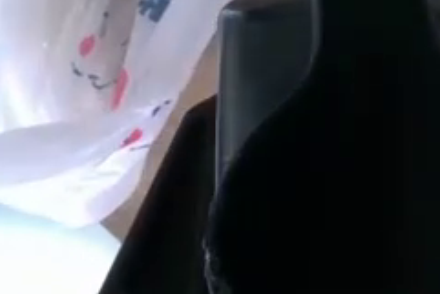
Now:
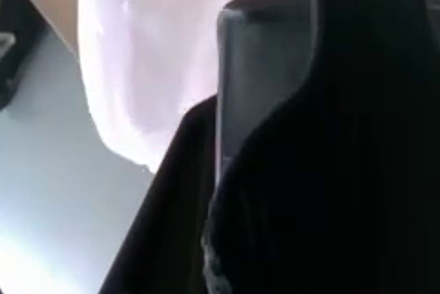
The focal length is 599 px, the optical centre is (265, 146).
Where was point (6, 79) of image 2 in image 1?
out of view
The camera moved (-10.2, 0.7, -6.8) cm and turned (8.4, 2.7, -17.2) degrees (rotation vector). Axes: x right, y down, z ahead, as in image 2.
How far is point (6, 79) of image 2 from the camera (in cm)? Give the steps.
In image 1: out of view, so can't triangulate
Estimated depth ≈ 183.4 cm
